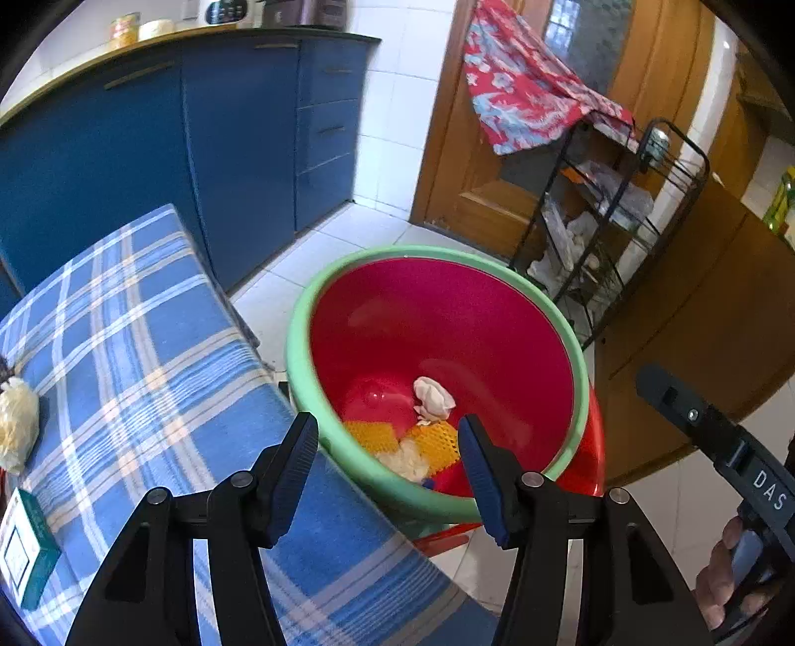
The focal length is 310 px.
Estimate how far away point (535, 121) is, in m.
0.639
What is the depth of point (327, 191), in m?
1.094
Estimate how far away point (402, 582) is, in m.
0.106
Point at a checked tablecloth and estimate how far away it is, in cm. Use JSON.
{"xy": [149, 347], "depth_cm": 15.6}
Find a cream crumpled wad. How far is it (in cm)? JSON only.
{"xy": [405, 460], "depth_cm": 38.1}
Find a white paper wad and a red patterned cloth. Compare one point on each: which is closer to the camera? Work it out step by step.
White paper wad: at (434, 398), depth ≈ 40.6 cm
Red patterned cloth: at (522, 99), depth ≈ 65.3 cm
Compare the depths: 40.6 < 65.3
Closer: white paper wad
